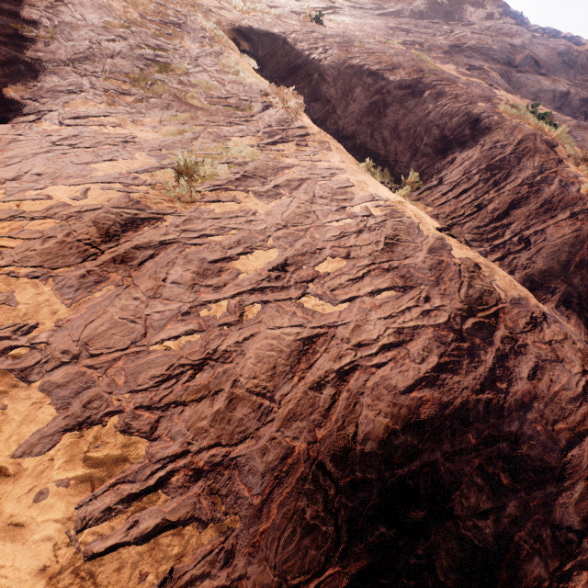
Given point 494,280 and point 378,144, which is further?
point 378,144

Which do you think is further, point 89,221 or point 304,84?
point 304,84

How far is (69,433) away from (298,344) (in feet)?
8.00

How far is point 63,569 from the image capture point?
2283 millimetres

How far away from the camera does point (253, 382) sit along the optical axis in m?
3.36

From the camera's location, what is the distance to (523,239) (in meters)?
7.35

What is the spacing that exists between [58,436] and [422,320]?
4.27 m

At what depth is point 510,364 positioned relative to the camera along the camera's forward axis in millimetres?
3764

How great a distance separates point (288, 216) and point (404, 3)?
112 ft

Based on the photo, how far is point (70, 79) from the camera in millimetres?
6117

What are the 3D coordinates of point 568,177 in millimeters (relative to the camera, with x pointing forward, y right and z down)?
(7969, 7433, -3150)

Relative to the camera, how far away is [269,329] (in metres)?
3.75

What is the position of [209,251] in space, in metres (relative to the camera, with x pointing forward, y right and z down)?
(4.34, -1.26, -0.63)

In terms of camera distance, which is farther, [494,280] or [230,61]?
[230,61]

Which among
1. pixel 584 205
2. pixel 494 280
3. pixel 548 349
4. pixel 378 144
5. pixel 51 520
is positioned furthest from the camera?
pixel 378 144

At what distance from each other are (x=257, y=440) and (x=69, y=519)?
1.65 meters

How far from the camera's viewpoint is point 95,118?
19.2 ft

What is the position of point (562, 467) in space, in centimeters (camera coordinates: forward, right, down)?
(334, 305, 197)

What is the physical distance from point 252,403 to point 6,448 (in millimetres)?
2147

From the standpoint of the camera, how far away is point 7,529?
2322 mm

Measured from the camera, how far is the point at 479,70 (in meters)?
15.6

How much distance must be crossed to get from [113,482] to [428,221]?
6.16 meters

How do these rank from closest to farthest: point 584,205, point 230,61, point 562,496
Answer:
point 562,496 → point 584,205 → point 230,61
